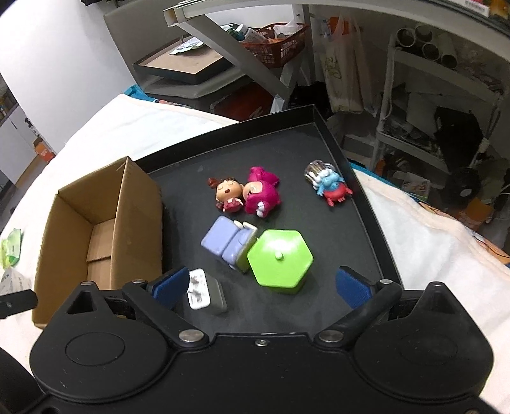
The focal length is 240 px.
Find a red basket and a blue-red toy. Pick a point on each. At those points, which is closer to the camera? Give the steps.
Red basket: at (276, 43), depth ≈ 46.5 cm
Blue-red toy: at (330, 186), depth ≈ 25.8 cm
Depths: 25.8 < 46.5
Closer to the camera: blue-red toy
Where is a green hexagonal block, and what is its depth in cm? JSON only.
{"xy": [280, 259], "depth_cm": 19.5}
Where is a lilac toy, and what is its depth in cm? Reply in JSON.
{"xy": [228, 244], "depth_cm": 22.2}
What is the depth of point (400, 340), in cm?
4.8
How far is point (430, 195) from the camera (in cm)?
50.0
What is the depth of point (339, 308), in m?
0.207
